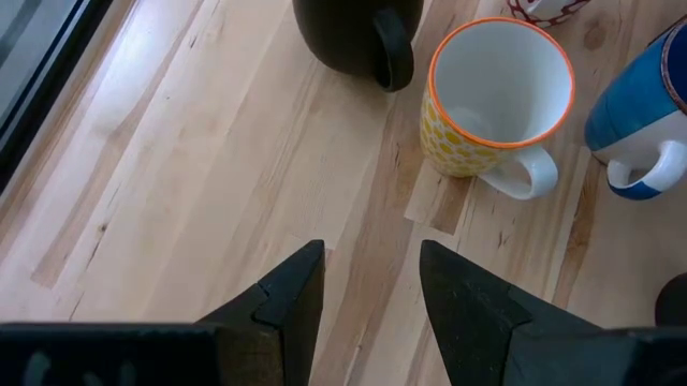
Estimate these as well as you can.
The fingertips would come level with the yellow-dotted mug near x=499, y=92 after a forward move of 178 mm.
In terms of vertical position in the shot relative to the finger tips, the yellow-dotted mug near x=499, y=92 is further up.
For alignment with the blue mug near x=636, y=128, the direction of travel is right.
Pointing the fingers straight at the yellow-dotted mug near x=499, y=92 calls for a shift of 106 mm right and 40 mm up.
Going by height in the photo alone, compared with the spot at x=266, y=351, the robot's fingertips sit higher.
